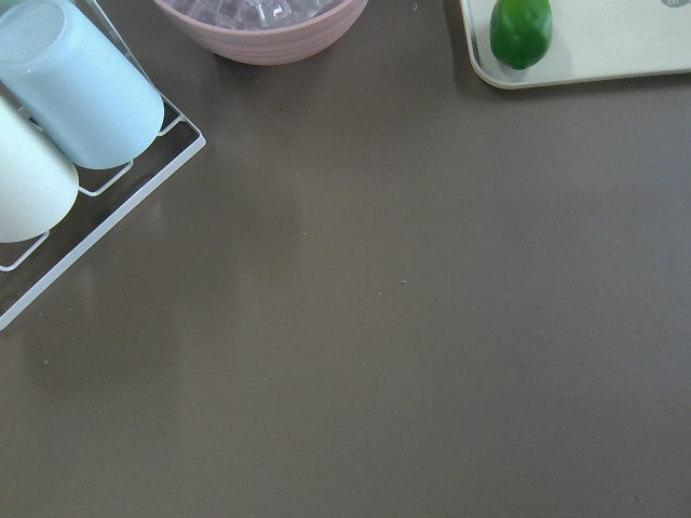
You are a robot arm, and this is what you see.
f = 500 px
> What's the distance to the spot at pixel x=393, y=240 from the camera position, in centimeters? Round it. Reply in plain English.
That's 41 centimetres.
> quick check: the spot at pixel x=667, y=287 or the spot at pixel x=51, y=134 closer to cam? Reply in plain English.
It looks like the spot at pixel x=51, y=134 is nearer.
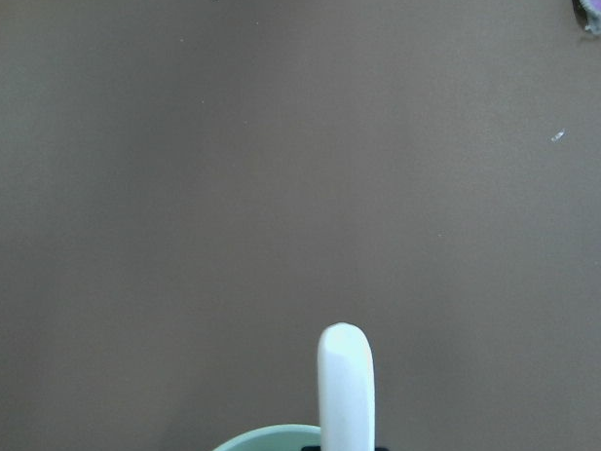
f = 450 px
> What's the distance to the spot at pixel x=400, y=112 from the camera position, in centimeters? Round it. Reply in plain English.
That's 30 centimetres.
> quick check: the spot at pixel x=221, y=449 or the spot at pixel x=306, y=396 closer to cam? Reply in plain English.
It looks like the spot at pixel x=221, y=449 is nearer.
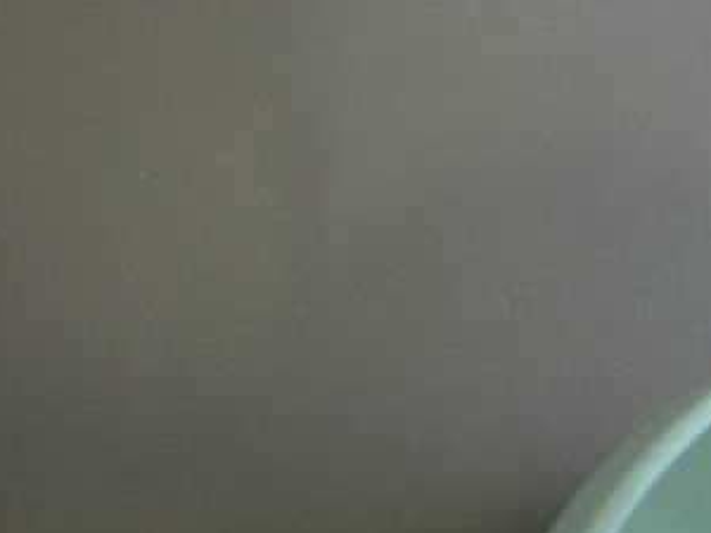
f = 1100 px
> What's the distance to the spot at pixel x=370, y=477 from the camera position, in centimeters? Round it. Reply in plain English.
That's 19 centimetres.
